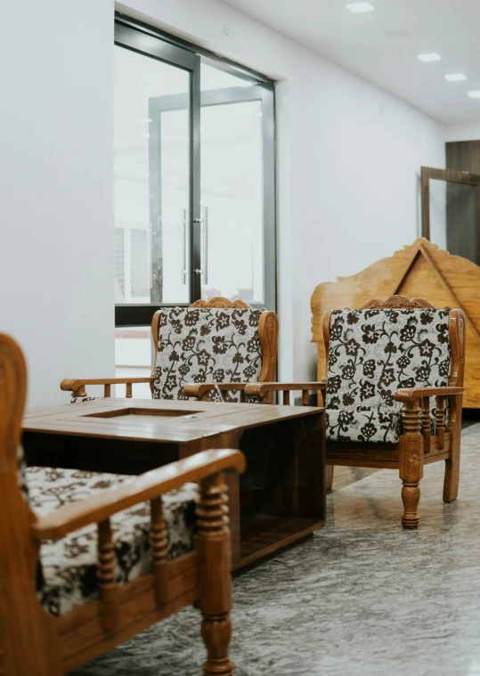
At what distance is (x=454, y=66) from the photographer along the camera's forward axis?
8.16m

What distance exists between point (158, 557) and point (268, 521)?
182cm

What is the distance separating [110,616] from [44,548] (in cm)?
20

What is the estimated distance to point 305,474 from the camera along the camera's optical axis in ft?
12.0

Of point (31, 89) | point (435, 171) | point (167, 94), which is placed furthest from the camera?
point (435, 171)

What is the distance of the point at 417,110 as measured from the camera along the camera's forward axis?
10.1 meters

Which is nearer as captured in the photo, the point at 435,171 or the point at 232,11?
the point at 232,11

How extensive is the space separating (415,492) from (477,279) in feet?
10.8

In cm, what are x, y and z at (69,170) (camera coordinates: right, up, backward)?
(-95, 93, -473)

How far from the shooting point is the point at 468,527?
3750 mm

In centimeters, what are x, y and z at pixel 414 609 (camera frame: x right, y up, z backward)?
(57, -88, -275)

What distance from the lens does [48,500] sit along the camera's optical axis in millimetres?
2014

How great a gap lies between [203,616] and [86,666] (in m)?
0.55

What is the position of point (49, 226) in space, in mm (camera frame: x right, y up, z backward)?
(-1028, 601, -4582)

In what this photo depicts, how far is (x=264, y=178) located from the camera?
23.8ft

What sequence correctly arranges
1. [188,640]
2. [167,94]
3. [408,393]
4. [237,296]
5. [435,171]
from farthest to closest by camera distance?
1. [435,171]
2. [237,296]
3. [167,94]
4. [408,393]
5. [188,640]

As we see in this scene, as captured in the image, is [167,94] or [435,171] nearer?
[167,94]

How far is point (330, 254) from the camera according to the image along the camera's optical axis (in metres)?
8.05

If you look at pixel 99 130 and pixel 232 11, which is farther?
pixel 232 11

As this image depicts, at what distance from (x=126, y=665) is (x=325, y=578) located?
0.96 meters

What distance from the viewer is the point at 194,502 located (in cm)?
205

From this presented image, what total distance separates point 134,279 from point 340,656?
12.5 feet

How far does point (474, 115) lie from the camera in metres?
10.6
